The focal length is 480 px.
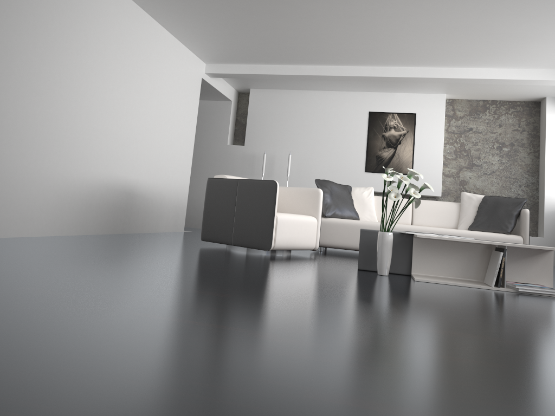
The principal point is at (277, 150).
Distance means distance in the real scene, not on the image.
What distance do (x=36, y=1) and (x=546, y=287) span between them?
430cm

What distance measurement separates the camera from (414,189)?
3.33m

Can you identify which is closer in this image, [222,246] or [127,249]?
[127,249]

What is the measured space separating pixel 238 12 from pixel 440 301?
3793 millimetres

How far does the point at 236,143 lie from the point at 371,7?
4.36m

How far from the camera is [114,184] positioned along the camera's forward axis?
5.02 meters

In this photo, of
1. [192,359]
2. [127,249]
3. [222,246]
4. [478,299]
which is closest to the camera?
[192,359]

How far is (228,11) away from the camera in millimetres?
5187

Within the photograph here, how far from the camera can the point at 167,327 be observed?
1.44 meters

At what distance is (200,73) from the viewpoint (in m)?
7.02

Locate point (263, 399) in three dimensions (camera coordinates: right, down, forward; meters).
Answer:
(-0.03, 0.50, 0.95)

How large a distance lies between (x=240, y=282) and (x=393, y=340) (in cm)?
111

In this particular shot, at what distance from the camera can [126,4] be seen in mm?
5028

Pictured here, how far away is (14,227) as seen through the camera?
3.72m

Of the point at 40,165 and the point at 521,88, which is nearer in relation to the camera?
the point at 40,165

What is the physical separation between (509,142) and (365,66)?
2813 millimetres

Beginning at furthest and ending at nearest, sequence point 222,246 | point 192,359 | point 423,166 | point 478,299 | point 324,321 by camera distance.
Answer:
point 423,166 > point 222,246 > point 478,299 > point 324,321 > point 192,359

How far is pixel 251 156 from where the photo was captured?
8.18m

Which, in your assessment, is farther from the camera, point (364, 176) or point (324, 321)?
point (364, 176)

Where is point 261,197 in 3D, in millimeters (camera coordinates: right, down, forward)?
(-141, 417, 4215)

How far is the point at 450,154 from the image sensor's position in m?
7.70

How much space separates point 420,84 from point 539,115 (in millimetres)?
2014

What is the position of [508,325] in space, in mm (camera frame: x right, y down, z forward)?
(954, 724, 1974)
